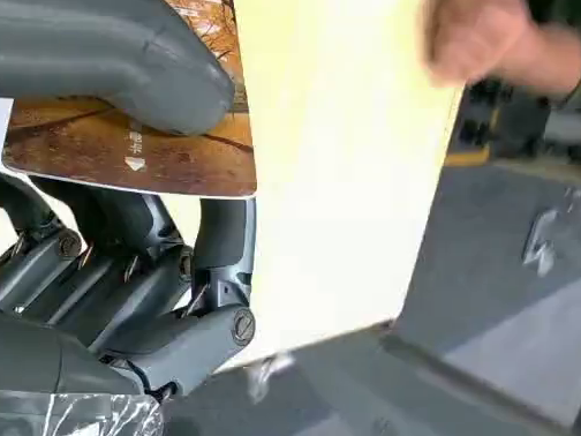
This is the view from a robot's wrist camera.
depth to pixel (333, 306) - 51.5 cm
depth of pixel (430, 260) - 219.8 cm
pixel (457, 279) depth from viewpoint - 245.6 cm
